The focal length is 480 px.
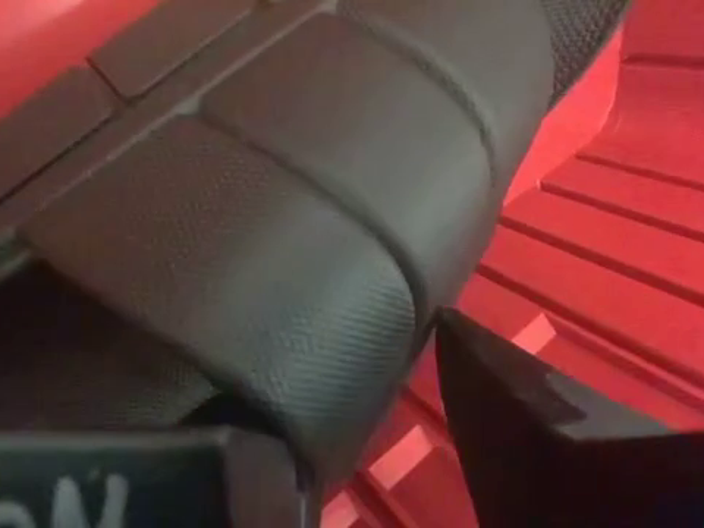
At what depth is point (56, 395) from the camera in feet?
0.23

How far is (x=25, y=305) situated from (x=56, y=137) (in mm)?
32

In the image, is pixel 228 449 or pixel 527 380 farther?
pixel 527 380

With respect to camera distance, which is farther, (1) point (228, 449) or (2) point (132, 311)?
(2) point (132, 311)

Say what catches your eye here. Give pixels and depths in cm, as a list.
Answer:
- black slide [297, 264]: 7.2 cm

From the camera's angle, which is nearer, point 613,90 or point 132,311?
point 132,311

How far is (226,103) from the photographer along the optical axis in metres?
0.08

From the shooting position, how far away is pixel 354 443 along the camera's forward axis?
0.08 metres

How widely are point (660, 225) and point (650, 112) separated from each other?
7.5 centimetres

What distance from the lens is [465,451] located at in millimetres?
88

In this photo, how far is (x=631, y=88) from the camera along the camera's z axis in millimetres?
245

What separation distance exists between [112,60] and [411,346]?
83mm

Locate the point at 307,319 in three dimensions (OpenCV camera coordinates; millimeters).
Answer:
(-7, 8, 71)

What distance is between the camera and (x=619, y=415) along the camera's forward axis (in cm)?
6.3

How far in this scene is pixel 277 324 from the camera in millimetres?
69

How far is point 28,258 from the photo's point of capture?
7.1 centimetres

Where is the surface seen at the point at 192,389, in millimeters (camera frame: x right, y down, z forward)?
(-23, 18, 68)

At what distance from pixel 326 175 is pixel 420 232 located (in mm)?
19
